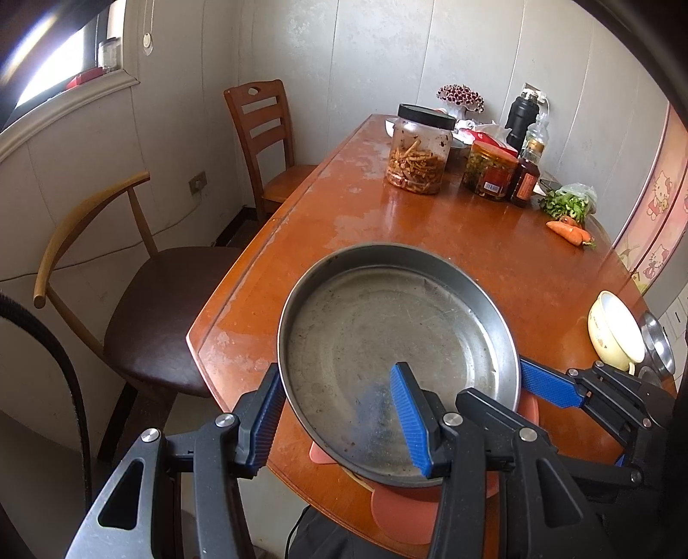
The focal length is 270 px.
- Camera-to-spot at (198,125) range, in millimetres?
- The depth is 802 mm.
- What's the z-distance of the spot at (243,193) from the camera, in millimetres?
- 1360 mm or so.
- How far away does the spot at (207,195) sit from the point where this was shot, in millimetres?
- I'd say 1059 mm.
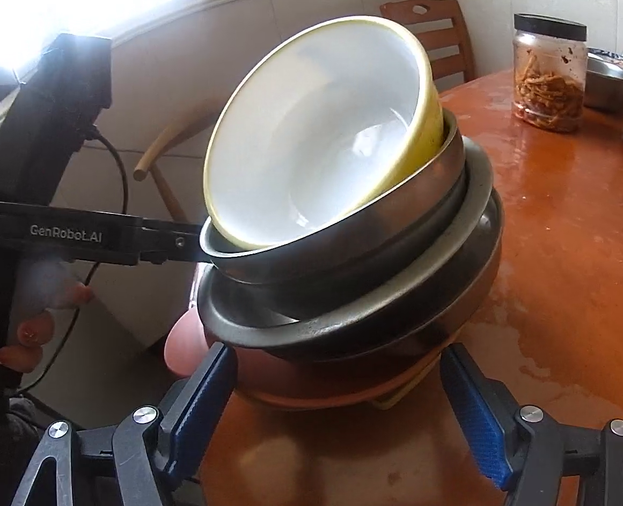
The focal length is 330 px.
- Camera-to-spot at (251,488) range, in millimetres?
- The depth is 128 mm.
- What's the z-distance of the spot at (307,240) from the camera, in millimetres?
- 86 mm or so.
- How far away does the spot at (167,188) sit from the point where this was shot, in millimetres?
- I'd say 748 mm.
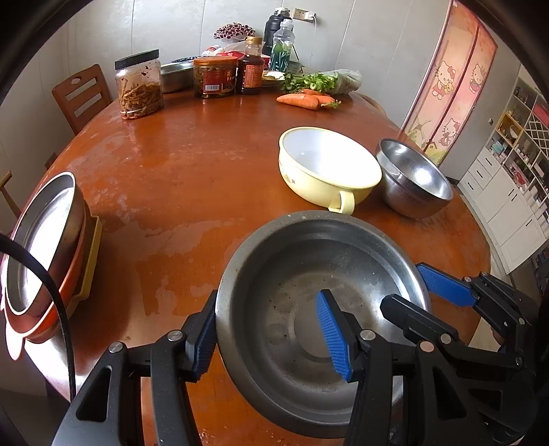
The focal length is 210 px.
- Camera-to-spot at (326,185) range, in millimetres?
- The depth is 172 mm.
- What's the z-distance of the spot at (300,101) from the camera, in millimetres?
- 376 mm or so.
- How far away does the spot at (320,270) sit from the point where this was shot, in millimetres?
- I'd say 161 mm.
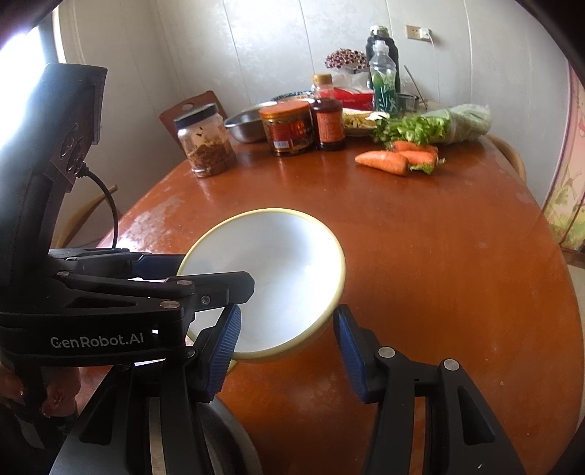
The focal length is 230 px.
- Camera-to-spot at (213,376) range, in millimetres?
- The depth is 72 mm.
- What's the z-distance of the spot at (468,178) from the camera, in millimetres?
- 283 mm or so.
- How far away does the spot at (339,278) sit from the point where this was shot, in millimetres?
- I'd say 123 mm.
